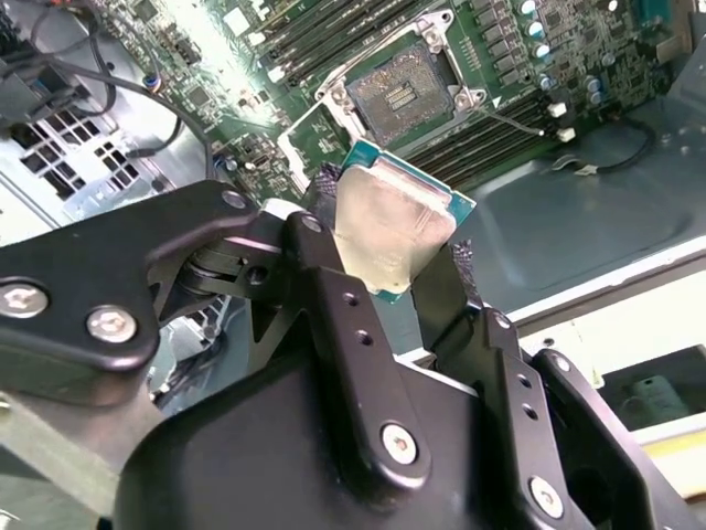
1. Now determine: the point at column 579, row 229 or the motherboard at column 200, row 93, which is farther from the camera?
The motherboard at column 200, row 93.
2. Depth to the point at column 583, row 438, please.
The point at column 583, row 438 sits about 3.8 inches away.
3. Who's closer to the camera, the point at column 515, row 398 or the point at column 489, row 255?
Should be the point at column 515, row 398.
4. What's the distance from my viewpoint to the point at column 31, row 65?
The point at column 31, row 65 sits about 9.4 inches away.
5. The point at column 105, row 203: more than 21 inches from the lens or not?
No.
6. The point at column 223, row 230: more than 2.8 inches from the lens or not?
Yes.
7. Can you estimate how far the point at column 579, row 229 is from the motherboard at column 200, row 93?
They're about 10.4 inches apart.
